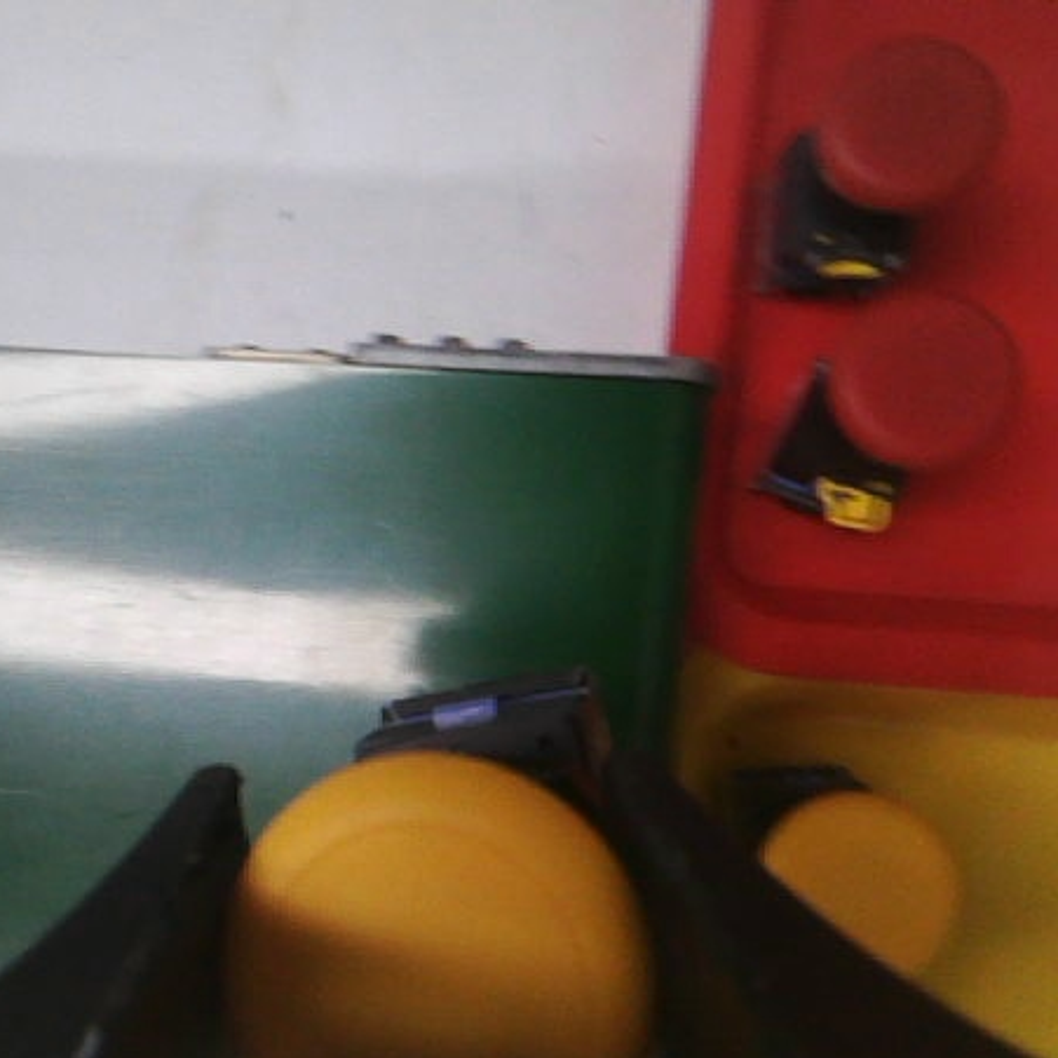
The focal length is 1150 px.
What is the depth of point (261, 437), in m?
0.250
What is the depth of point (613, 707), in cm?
23.8
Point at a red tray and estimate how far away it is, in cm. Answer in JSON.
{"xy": [1019, 575], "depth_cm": 29.8}
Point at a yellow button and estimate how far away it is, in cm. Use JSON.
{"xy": [852, 850], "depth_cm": 22.5}
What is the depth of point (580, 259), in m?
0.322
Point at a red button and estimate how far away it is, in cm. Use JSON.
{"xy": [909, 127], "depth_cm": 23.9}
